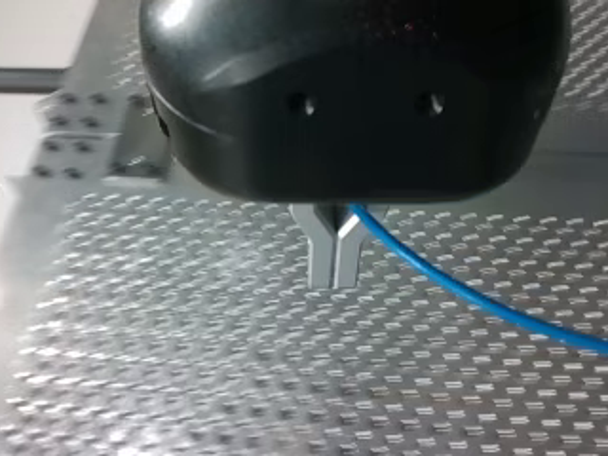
### Point [63, 348] closer than 29 cm to the lens? Reply YES or NO.
NO

### How far away does point [73, 246] sit from the point where this was shot? Give it in centimetres. No need to be exact. Reply in plain English.
It's about 47 cm away.

### From where the camera is, is point [56, 94] the more distant one compared to point [377, 386]? Reply YES or NO.
YES

